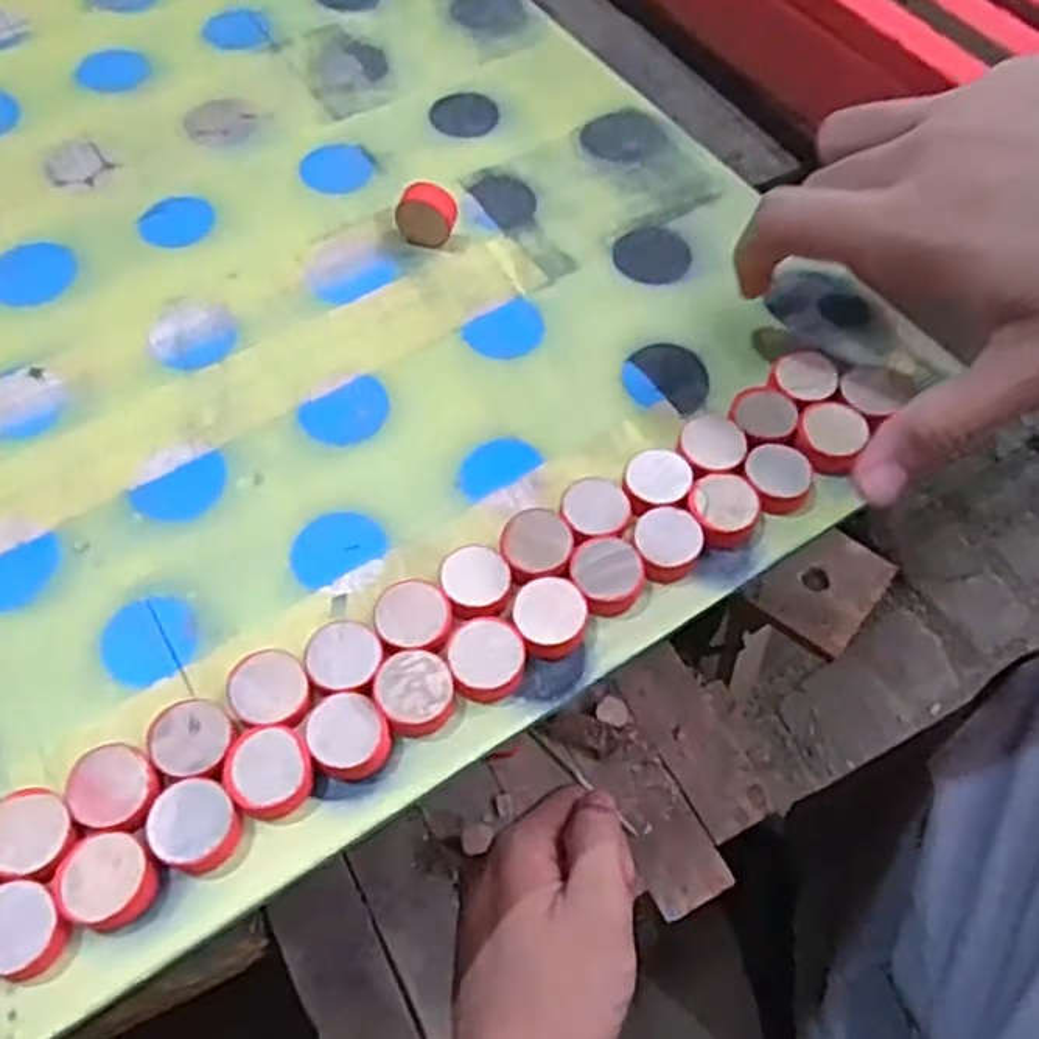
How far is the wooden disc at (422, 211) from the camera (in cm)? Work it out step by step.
Edge pixels: (427, 181), (427, 249)
Actual size ≈ 2.6 cm
Size in pixels = 249 - 181 = 68 px
Focal length ≈ 910 px
Depth = focal length * actual size / size in pixels = 910 * 2.6 / 68 = 34.8 cm
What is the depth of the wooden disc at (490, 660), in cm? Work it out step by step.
Edge pixels: (485, 617), (485, 703)
Actual size ≈ 2.5 cm
Size in pixels = 703 - 617 = 86 px
Depth = focal length * actual size / size in pixels = 910 * 2.5 / 86 = 26.5 cm
